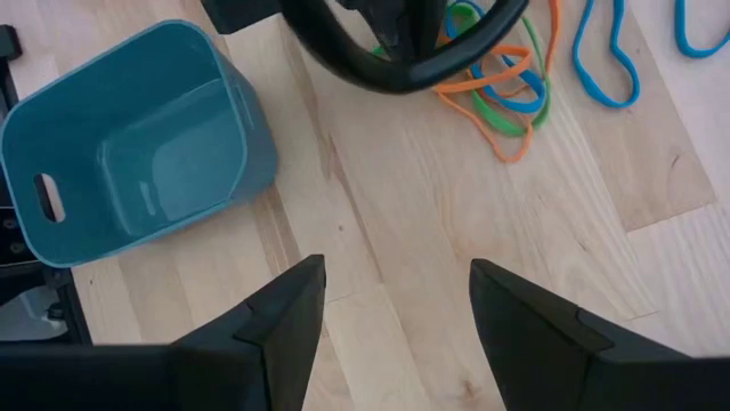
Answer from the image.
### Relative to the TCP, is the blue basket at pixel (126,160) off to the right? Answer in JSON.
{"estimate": false}

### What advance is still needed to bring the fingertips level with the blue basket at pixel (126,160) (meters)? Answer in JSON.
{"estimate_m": 0.169}

